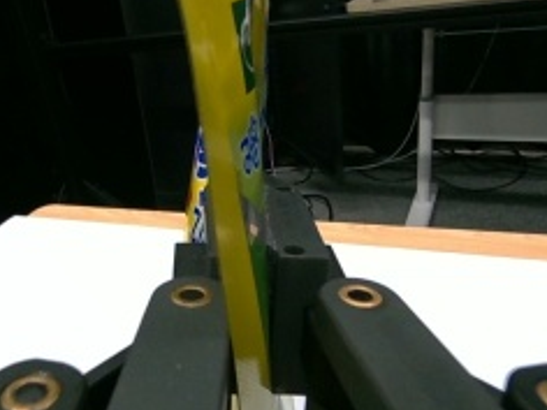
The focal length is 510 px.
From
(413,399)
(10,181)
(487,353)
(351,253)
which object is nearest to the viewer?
(413,399)

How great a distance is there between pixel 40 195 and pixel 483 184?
1524 millimetres

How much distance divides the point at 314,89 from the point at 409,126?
0.420 meters

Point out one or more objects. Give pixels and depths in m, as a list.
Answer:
- pouch (230,151): 0.066 m

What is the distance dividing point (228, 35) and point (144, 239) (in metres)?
0.497

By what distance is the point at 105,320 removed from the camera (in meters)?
0.429

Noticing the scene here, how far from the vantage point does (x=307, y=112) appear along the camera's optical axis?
1.834 m

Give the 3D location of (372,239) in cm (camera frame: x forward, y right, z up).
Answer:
(52.0, 9.5, -3.4)

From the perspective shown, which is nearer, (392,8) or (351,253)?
(351,253)

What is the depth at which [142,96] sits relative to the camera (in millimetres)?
1426

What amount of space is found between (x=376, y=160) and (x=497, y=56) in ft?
1.795

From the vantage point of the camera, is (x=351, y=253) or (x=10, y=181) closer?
(x=351, y=253)

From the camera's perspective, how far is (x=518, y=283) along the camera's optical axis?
431 mm

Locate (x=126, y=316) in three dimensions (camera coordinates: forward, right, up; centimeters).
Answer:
(43.1, -13.0, -9.8)

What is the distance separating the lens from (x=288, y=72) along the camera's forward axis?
1836 millimetres

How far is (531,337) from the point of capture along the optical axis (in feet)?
1.247

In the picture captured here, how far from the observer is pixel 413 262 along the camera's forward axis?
1.533ft

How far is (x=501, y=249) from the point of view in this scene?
487 millimetres
